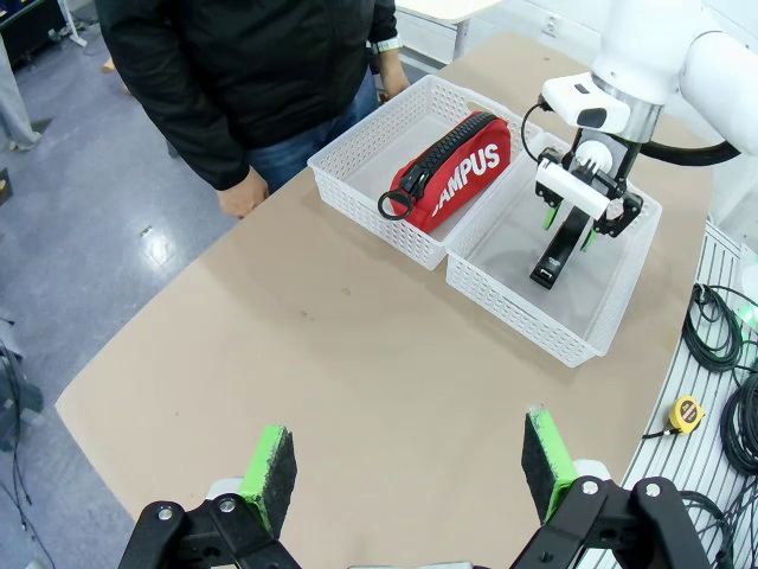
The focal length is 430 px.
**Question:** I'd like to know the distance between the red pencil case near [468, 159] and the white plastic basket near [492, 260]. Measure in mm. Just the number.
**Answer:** 142

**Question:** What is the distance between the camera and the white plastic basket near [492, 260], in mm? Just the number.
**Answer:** 547

